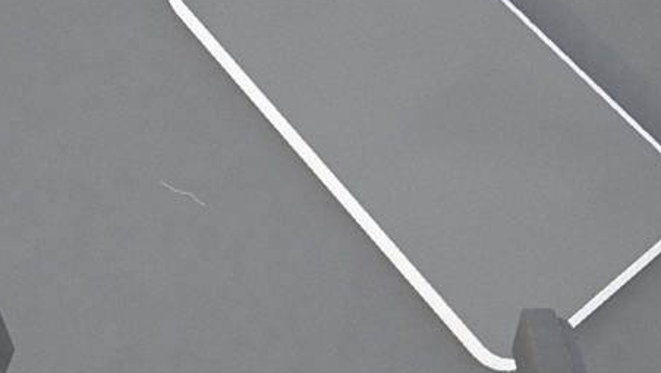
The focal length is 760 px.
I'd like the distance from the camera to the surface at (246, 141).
Roughly 21.4 centimetres
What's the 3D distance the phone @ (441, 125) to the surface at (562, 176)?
Roughly 3.4 centimetres
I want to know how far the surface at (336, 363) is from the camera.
Roughly 19.4 centimetres
